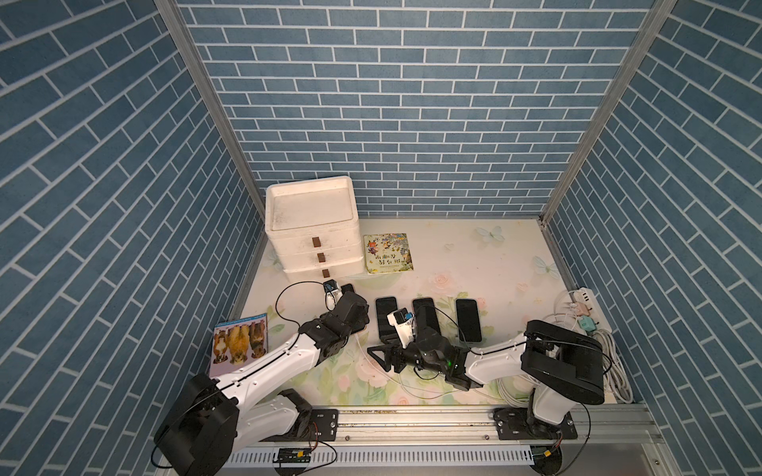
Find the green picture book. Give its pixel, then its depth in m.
(388, 252), 1.114 m
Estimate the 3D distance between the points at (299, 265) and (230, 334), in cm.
28.9
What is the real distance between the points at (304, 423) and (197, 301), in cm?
46.4
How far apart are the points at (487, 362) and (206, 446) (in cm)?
47.6
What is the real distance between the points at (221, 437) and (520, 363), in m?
0.461
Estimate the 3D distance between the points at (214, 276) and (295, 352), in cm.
53.2
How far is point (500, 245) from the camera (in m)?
1.157
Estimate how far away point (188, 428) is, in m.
0.427
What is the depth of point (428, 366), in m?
0.698
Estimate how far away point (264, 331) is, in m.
0.910
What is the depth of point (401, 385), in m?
0.807
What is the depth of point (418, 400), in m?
0.793
